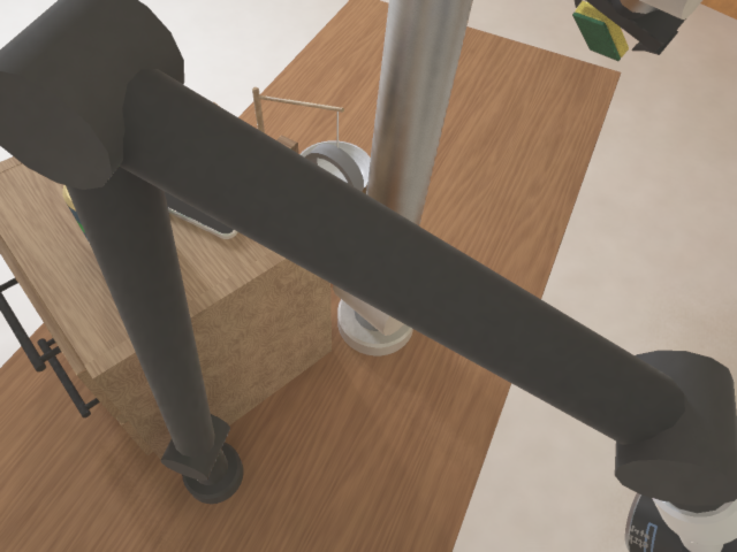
How far away from the viewer does the sponge at (600, 32) sit?
(1) 56.1 centimeters
(2) 141.8 centimeters
(3) 89.2 centimeters
(4) 225.4 centimeters
3
Depth to pixel (698, 537), please.
(1) 35.5 centimeters
(2) 146.5 centimeters
(3) 91.3 centimeters
(4) 56.9 centimeters
1
camera to pixel (551, 362) longer than camera to pixel (50, 314)?
(1) No
(2) Yes
1
What's the depth to pixel (118, 40)?
(1) 3.2 centimeters
(2) 22.0 centimeters
(3) 11.5 centimeters
(4) 6.0 centimeters
2
How far back from the lens is pixel (356, 148)?
(1) 241.0 centimeters
(2) 110.1 centimeters
(3) 50.3 centimeters
(4) 527.3 centimeters
2
ok so pixel (678, 476) and pixel (58, 86), which one is further away from the camera in this shot
(1) pixel (58, 86)
(2) pixel (678, 476)
2
